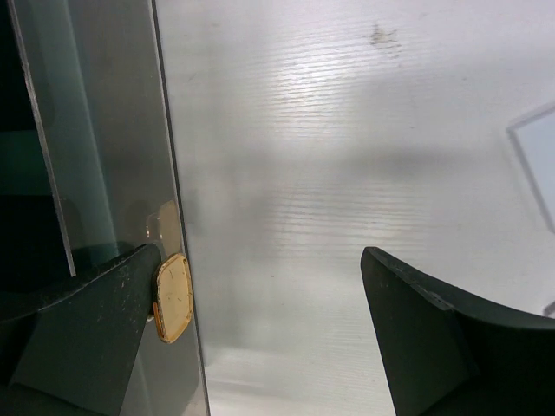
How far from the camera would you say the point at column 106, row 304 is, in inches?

4.0in

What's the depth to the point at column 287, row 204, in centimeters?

25.8cm

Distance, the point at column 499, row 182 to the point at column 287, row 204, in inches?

5.6in

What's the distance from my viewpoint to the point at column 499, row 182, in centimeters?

21.9cm

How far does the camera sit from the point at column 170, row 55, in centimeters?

24.4cm

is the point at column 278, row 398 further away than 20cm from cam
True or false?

true

